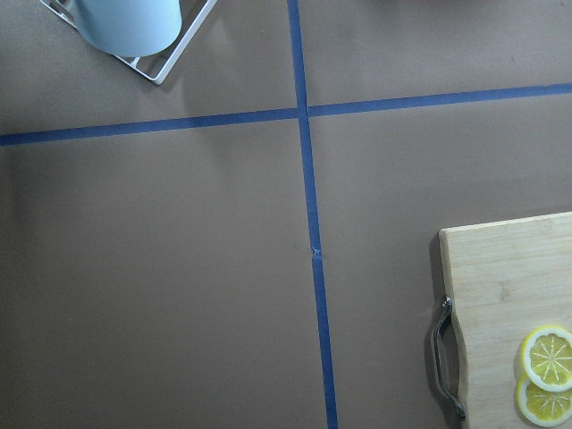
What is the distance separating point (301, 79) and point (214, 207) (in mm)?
146

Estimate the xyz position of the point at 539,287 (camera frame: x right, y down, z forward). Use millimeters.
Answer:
(232, 65, 381)

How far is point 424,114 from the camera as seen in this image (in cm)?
39.4

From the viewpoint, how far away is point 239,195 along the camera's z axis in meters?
0.39

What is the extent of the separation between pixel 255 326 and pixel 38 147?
0.26m

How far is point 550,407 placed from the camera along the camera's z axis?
37.5 cm

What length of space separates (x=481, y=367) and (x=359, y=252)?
152 mm

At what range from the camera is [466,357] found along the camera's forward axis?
0.38 meters

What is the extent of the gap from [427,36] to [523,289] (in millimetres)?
252

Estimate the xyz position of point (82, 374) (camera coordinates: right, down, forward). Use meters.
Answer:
(-0.191, 0.147, 0.389)

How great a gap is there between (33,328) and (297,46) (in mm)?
362

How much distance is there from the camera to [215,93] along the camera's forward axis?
389mm

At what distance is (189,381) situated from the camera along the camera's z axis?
391 mm

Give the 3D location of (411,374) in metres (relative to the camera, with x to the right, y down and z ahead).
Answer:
(0.119, 0.149, 0.395)

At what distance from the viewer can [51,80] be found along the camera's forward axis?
0.39 m

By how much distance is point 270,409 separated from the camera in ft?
1.29

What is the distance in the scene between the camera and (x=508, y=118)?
0.40 metres

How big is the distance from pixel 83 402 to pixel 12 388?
0.224 ft
